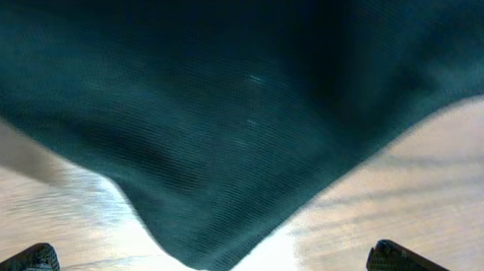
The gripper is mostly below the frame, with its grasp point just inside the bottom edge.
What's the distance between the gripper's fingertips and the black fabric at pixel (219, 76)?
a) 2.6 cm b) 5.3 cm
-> b
